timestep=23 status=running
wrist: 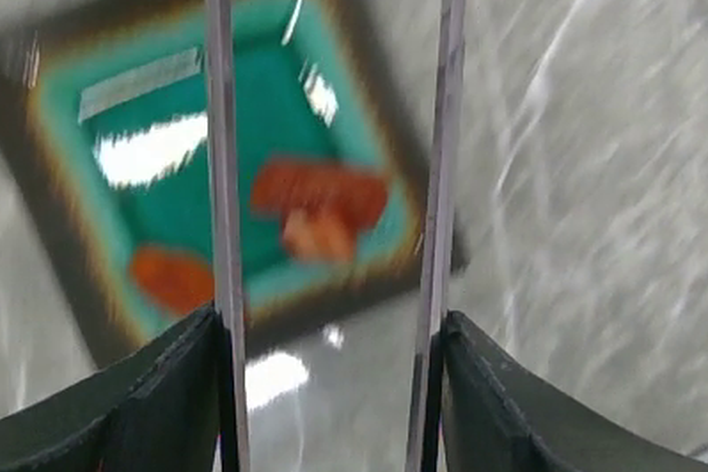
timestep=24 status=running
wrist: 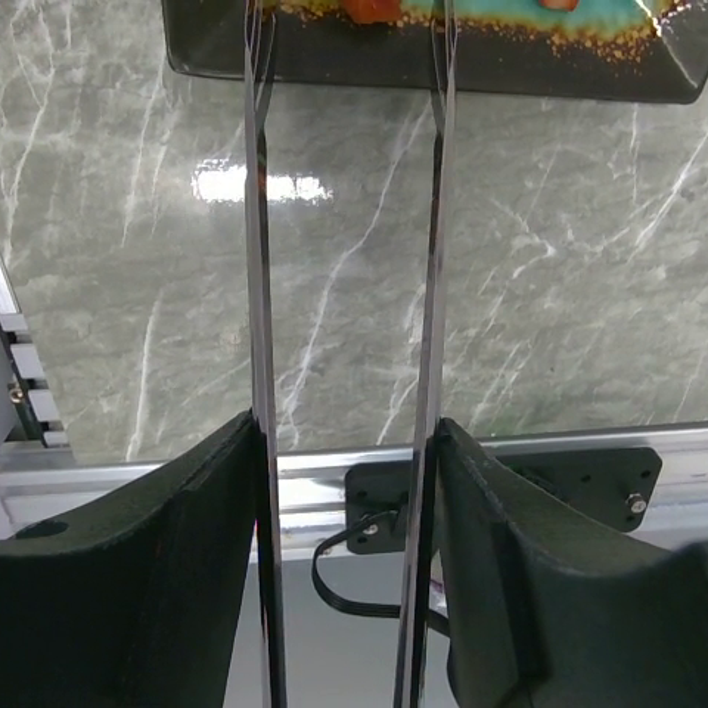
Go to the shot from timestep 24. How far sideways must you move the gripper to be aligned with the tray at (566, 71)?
right: 8.0 centimetres
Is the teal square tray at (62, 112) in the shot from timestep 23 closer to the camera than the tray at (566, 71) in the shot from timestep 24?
no
